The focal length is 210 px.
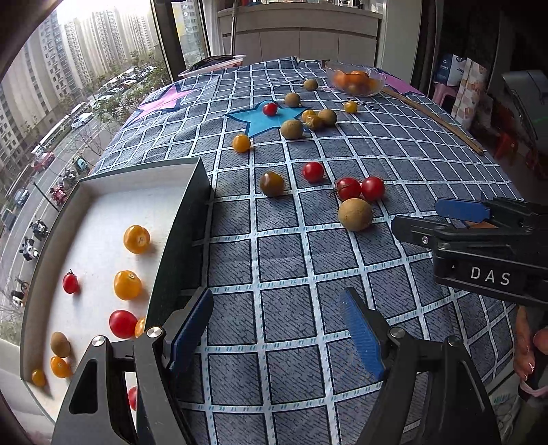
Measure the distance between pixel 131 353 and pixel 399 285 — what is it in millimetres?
168

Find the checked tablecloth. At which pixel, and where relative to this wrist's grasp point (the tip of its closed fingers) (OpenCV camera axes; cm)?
(285, 252), offset (0.6, -2.2, 2.7)

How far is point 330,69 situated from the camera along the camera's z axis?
294mm

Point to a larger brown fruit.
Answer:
(355, 214)

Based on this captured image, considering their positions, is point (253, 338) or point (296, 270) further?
point (296, 270)

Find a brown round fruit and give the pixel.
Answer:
[61,344]

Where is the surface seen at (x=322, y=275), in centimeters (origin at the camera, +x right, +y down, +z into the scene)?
(3.1, 2.8, 14.6)

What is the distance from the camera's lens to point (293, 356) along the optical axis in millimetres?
118

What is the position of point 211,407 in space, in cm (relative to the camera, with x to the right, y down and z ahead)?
(-4.2, 11.1, 9.8)

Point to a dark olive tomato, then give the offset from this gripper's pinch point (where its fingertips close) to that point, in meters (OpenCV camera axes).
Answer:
(271,183), offset (-0.005, -0.079, 0.047)

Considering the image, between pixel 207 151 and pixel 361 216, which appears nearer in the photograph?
pixel 361 216

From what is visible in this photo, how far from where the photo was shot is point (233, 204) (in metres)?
0.18

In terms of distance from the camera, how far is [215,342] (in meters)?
0.12

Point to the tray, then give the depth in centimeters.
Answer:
(178,218), 14.0 centimeters

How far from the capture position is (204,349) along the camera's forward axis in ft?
0.40

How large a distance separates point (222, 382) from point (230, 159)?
8.32 inches

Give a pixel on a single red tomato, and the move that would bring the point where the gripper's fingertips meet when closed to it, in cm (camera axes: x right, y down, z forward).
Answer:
(312, 172), offset (3.2, -9.3, 5.5)

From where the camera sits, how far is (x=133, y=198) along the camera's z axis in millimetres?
198

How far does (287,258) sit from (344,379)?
95 mm

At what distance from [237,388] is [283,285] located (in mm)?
78

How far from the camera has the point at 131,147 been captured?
0.27m

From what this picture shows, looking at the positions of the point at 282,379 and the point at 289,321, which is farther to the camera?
the point at 289,321

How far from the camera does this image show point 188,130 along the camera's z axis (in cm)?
26.3
